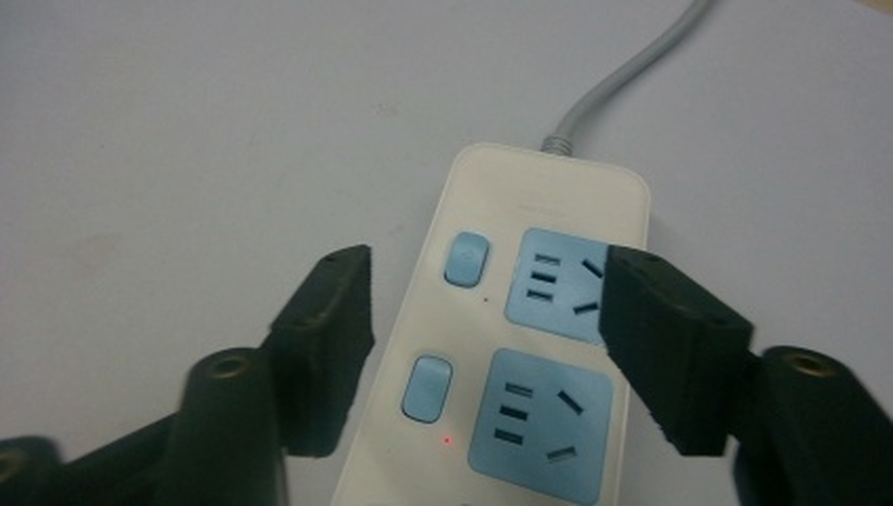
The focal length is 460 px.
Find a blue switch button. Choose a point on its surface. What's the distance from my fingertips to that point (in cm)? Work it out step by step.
Where the fingertips would meet: pixel (481, 279), depth ≈ 11.2 cm
Blue switch button: pixel (432, 372), depth ≈ 13.2 cm
Ahead = object depth - fingertip depth = 13.2 - 11.2 = 2.0 cm
Right of the fingertips ≈ -1.3 cm
Down from the fingertips ≈ 2.8 cm
Distance = √(ahead² + right² + down²) = √(2.0² + (-1.3)² + 2.8²) = 3.7 cm
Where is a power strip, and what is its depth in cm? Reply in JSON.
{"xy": [493, 420], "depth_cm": 12.5}
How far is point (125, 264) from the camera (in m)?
0.192
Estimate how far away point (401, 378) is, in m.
0.132
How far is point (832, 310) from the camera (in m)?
0.163
